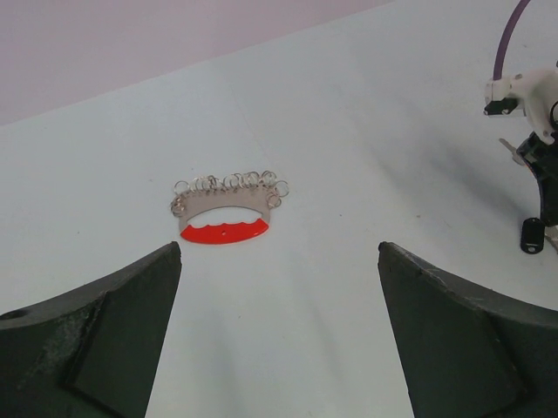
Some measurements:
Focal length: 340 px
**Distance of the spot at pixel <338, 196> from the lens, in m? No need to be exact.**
0.46 metres

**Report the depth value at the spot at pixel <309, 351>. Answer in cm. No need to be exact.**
37 centimetres

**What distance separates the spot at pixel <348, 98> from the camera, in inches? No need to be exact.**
22 inches

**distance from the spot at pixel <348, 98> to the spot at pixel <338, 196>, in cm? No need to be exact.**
19 centimetres

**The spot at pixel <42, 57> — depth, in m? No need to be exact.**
0.54 metres

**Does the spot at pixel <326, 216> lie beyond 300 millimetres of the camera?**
yes

